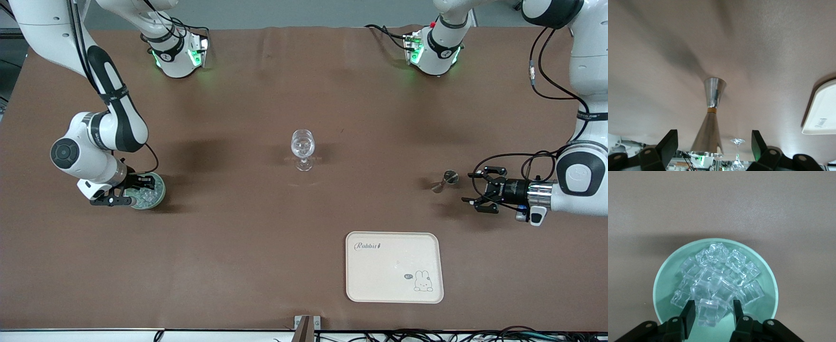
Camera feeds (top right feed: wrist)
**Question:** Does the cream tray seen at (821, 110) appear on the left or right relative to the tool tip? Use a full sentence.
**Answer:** Compared with the jaws, the cream tray seen at (821, 110) is off to the right.

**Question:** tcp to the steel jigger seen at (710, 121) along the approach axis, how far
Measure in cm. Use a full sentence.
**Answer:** Along where the gripper points, the separation between its tips and the steel jigger seen at (710, 121) is 3.4 cm.

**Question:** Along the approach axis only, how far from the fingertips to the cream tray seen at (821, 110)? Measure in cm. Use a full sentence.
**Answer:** For the fingertips to be even with the cream tray seen at (821, 110), the arm must advance 14.5 cm.

